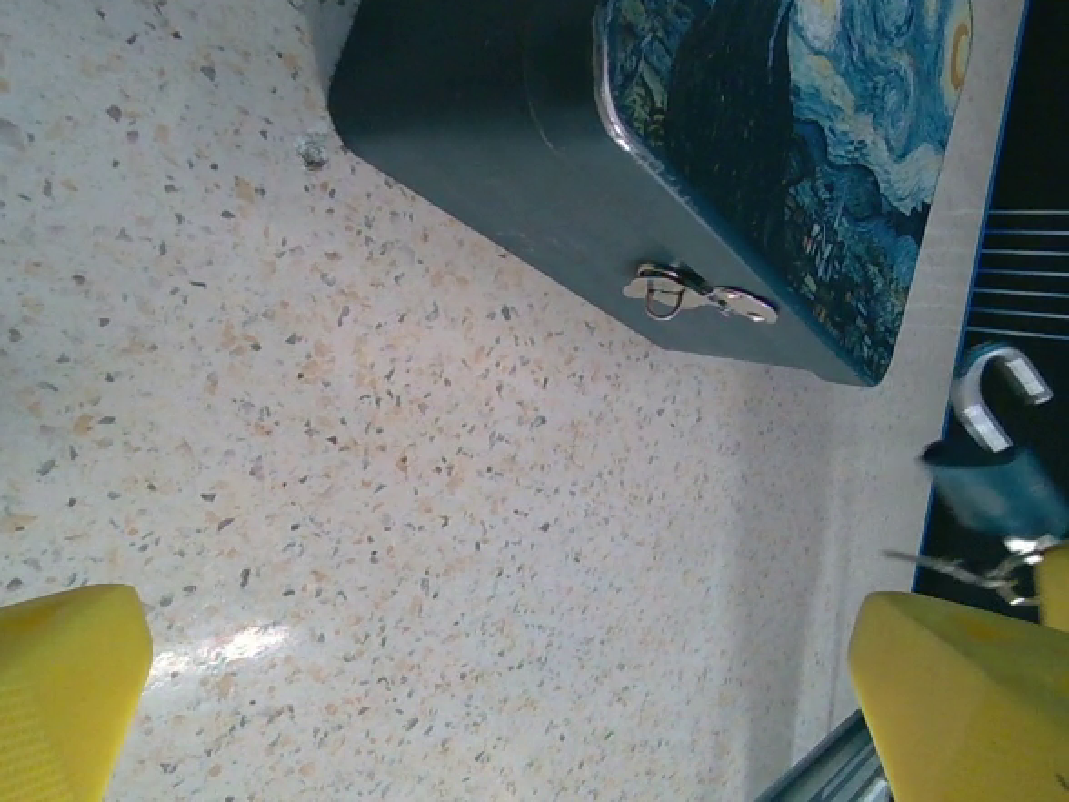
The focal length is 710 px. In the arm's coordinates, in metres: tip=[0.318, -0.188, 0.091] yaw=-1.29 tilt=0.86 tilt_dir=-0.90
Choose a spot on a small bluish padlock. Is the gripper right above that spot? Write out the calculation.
Small bluish padlock: at (993, 484)
Spot straight below the gripper: (217, 481)
Gap right in the picture ≈ 0.145 m
Gap up in the picture ≈ -0.011 m
Picture right, in the arm's axes = (cos(yaw), sin(yaw)) = (cos(-1.29), sin(-1.29)) = (0.277, -0.961)
Picture up, in the arm's axes = (-sin(yaw), cos(yaw)) = (0.961, 0.277)
Move = gap right * picture right + gap up * picture up = 0.145 * (0.277, -0.961) + (-0.011) * (0.961, 0.277) = (0.030, -0.142) m
New position = tip + move = (0.318, -0.188) + (0.030, -0.142) = (0.348, -0.330) m
Distance to move = sqrt(0.030^2 + (-0.142)^2) = 0.145 m
Lined up (within 0.02 m)? 0.145 >= 0.02, so no
